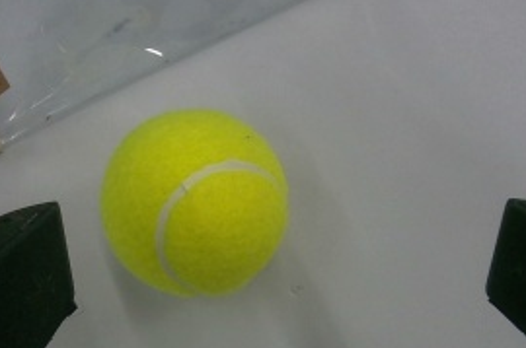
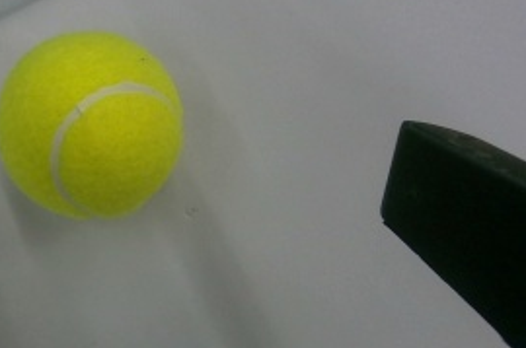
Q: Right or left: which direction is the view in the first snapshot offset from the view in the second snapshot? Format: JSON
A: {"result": "left"}
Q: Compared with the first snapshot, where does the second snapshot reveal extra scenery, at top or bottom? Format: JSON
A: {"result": "bottom"}
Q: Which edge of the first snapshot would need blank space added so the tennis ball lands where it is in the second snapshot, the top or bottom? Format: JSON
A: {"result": "bottom"}
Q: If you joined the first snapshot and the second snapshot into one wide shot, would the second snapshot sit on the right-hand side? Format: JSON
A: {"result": "yes"}
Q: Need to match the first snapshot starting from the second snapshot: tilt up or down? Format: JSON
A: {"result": "up"}
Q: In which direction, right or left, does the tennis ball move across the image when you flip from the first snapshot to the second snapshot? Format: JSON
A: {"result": "left"}
